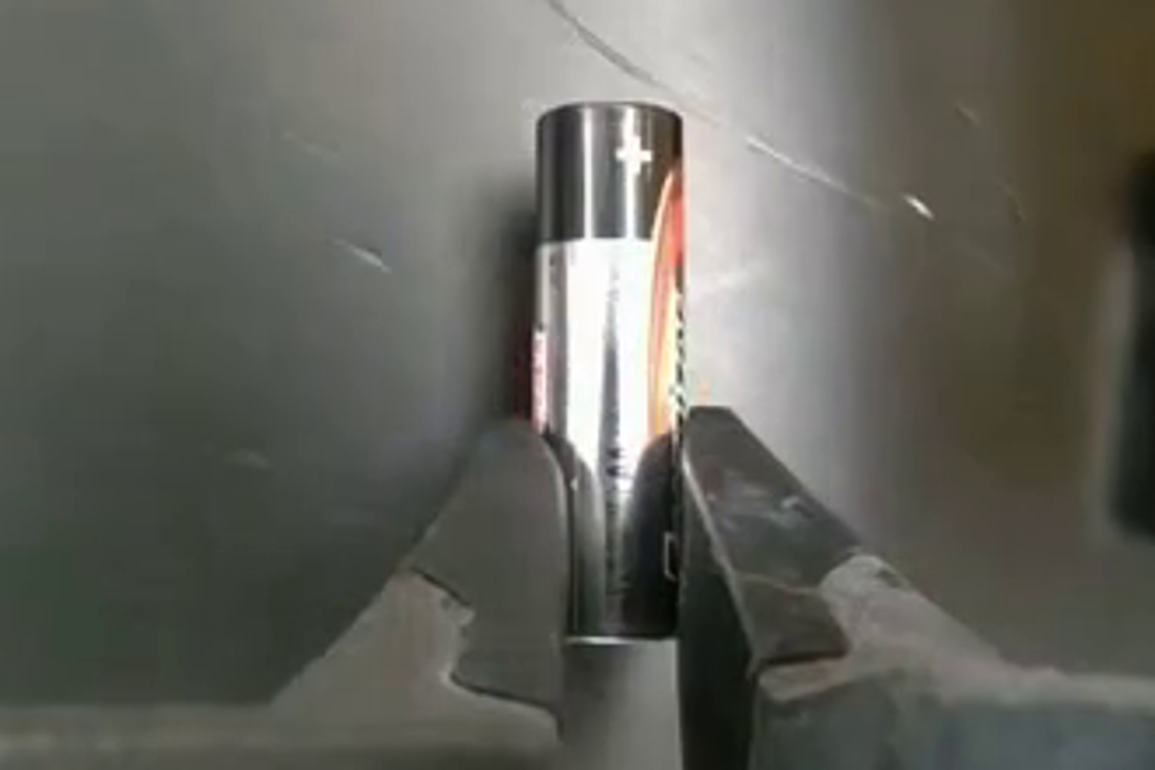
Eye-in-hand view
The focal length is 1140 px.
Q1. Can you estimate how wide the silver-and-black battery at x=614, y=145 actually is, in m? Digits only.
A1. 0.014

